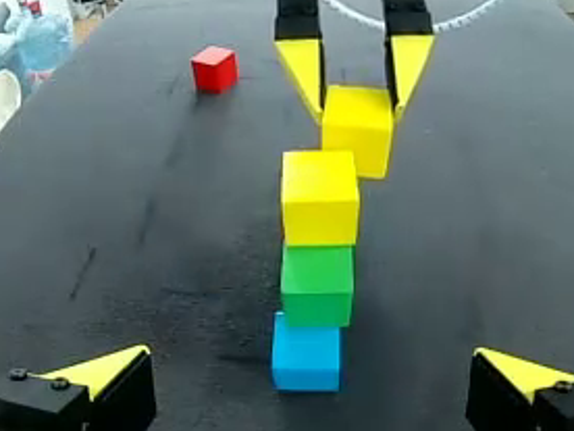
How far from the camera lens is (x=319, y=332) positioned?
0.197m

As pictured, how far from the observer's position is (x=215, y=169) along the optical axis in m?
0.321

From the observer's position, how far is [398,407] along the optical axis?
7.83 inches

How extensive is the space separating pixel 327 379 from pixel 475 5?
21.61 inches

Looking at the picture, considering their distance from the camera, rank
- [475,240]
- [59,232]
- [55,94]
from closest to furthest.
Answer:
[475,240] → [59,232] → [55,94]

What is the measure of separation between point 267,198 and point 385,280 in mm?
99

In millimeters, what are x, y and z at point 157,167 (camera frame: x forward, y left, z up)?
(328, 101, 36)

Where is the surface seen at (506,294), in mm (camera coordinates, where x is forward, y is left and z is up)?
(234, -129, -48)

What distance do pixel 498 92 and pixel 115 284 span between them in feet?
1.200

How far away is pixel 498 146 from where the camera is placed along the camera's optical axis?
1.052 feet

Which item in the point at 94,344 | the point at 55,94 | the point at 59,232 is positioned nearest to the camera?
the point at 94,344

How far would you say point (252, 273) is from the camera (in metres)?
0.258

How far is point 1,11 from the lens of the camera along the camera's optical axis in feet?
5.892

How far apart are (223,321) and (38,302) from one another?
0.127 meters

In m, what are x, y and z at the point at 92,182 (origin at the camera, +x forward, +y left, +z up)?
(0.322, 0.154, 0.025)

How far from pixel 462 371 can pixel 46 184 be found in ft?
1.086

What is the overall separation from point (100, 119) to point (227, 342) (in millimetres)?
258

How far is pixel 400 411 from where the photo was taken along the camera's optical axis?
19.7cm

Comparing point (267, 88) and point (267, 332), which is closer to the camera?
point (267, 332)

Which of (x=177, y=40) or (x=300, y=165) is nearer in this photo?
(x=300, y=165)

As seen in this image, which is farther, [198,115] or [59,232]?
[198,115]

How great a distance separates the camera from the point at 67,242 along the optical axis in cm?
28.2

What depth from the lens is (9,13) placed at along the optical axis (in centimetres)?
184.2
